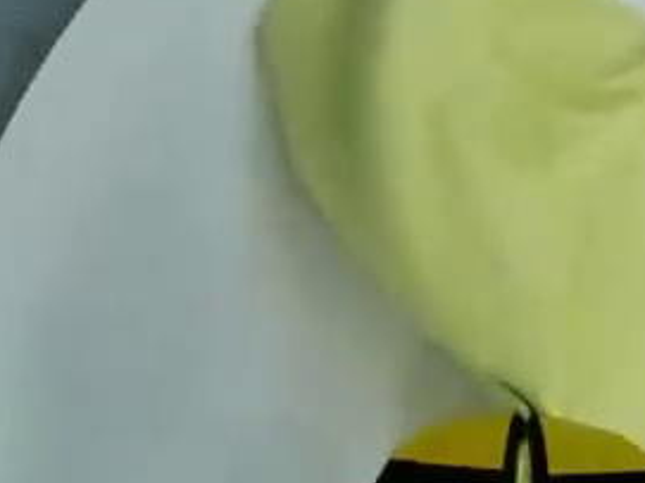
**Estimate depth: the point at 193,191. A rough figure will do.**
0.20 m.

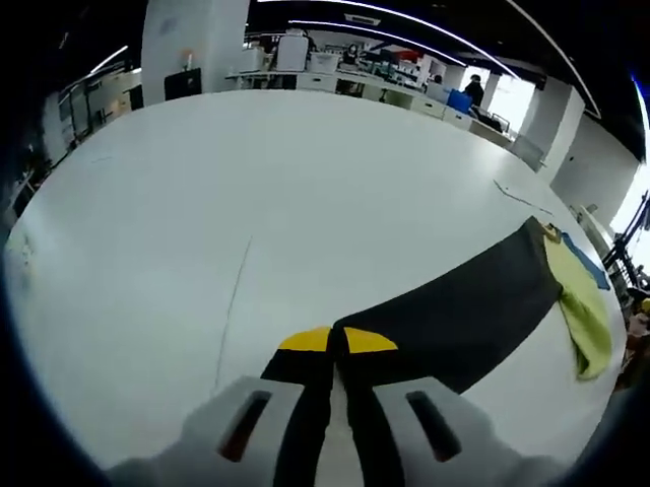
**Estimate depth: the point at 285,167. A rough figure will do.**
0.26 m.

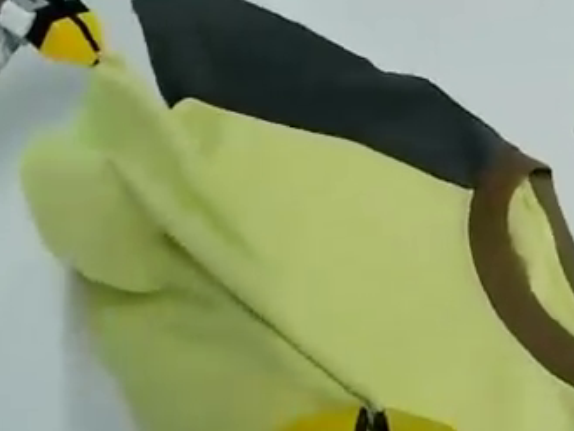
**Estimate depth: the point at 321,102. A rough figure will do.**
0.21 m.

